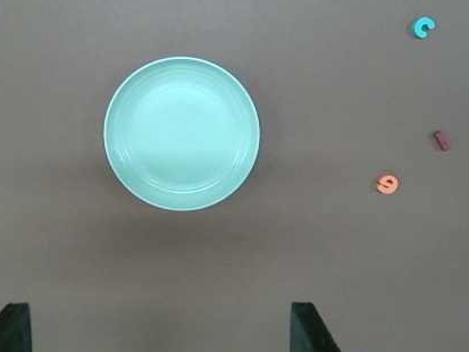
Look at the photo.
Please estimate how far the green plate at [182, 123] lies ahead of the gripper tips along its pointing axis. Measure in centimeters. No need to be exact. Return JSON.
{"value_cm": 41}
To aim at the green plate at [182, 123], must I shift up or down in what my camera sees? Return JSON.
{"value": "up"}
